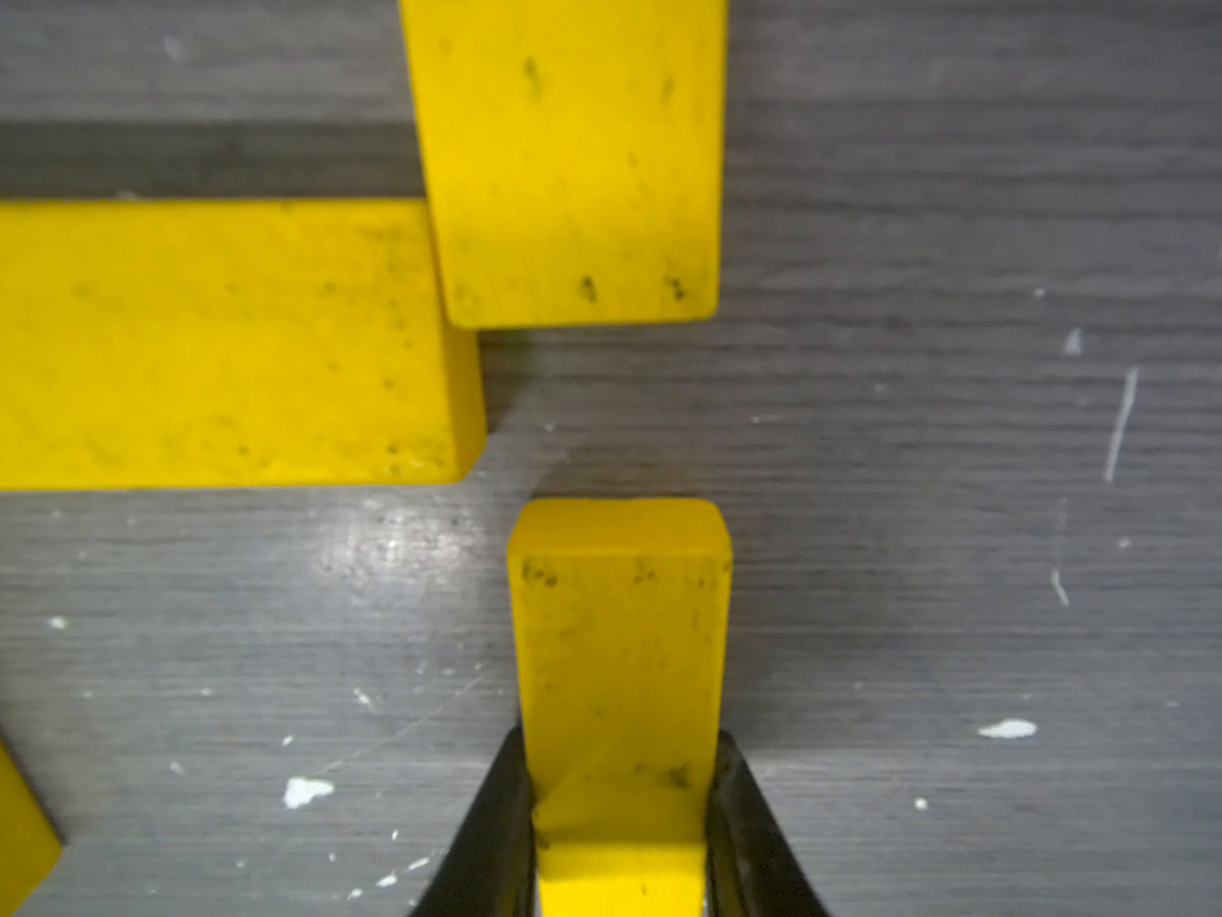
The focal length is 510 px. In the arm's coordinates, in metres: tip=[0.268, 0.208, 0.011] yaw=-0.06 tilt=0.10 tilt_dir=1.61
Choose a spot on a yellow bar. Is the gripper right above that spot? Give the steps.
Yellow bar: pixel (616, 568)
Spot straight below the gripper: (649, 753)
Offset right in the picture ≈ -0.004 m
Offset up in the picture ≈ 0.046 m
Picture right, in the arm's axes = (cos(yaw), sin(yaw)) = (cos(-0.06), sin(-0.06)) = (0.998, -0.060)
Picture up, in the arm's axes = (-sin(yaw), cos(yaw)) = (0.060, 0.998)
Move = offset right × picture right + offset up × picture up = -0.004 × (0.998, -0.060) + 0.046 × (0.060, 0.998) = (-0.001, 0.046) m
New position = tip + move = (0.268, 0.208) + (-0.001, 0.046) = (0.267, 0.254) m
Distance to move = √((-0.001)² + 0.046²) = 0.046 m
Lined up (within 0.02 m)? 0.046 ≥ 0.02, so no
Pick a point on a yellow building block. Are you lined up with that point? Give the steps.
Yellow building block: pixel (179, 341)
Spot straight below the gripper: (649, 753)
Offset right in the picture ≈ -0.050 m
Offset up in the picture ≈ 0.073 m
Picture right, in the arm's axes = (cos(yaw), sin(yaw)) = (cos(-0.06), sin(-0.06)) = (0.998, -0.060)
Picture up, in the arm's axes = (-sin(yaw), cos(yaw)) = (0.060, 0.998)
Move = offset right × picture right + offset up × picture up = -0.050 × (0.998, -0.060) + 0.073 × (0.060, 0.998) = (-0.046, 0.076) m
New position = tip + move = (0.268, 0.208) + (-0.046, 0.076) = (0.222, 0.284) m
Distance to move = √((-0.046)² + 0.076²) = 0.089 m
Lined up (within 0.02 m)? 0.089 ≥ 0.02, so no
